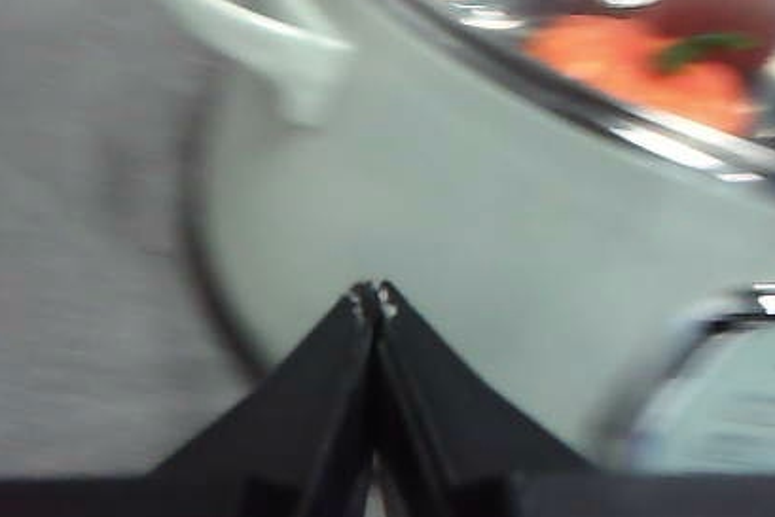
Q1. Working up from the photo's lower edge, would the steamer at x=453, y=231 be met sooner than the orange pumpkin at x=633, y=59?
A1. yes

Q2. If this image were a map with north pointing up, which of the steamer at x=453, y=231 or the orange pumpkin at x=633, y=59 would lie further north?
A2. the orange pumpkin

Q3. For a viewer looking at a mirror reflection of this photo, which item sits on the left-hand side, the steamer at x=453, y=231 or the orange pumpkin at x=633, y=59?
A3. the orange pumpkin

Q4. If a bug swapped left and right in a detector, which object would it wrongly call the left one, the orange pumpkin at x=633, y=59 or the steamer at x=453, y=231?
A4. the orange pumpkin

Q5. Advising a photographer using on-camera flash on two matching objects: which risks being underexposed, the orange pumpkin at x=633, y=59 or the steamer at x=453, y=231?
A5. the orange pumpkin

